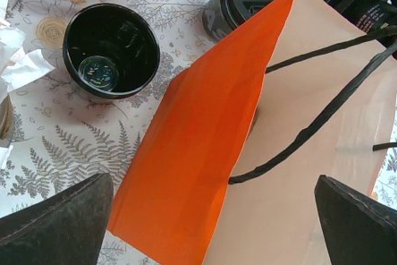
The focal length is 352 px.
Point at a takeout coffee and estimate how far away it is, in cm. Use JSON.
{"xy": [110, 49], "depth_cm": 40.1}
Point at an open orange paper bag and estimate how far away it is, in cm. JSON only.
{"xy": [198, 149], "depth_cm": 25.7}
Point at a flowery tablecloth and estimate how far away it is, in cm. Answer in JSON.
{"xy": [56, 183], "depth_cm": 39.5}
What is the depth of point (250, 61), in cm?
24.6
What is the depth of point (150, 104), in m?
0.455
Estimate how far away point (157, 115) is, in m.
0.432
